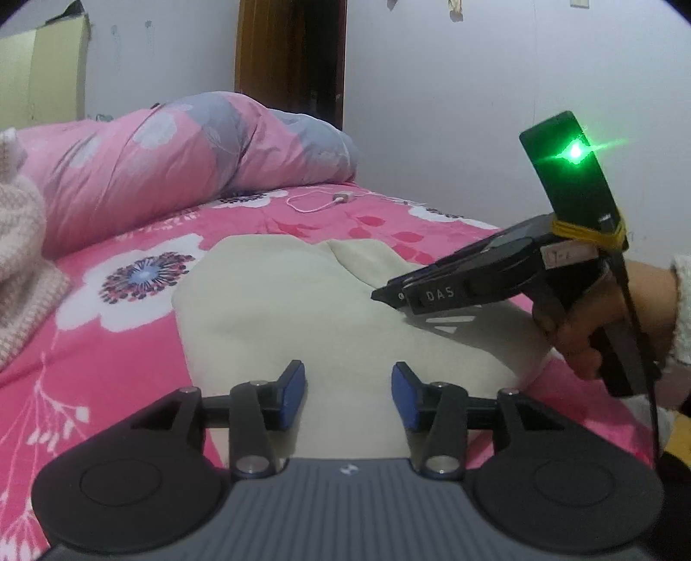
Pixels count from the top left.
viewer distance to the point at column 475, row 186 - 137.8cm
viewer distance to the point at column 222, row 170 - 64.6cm
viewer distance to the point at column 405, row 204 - 69.0cm
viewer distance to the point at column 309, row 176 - 85.1cm
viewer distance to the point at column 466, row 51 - 111.4cm
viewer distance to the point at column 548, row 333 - 17.8cm
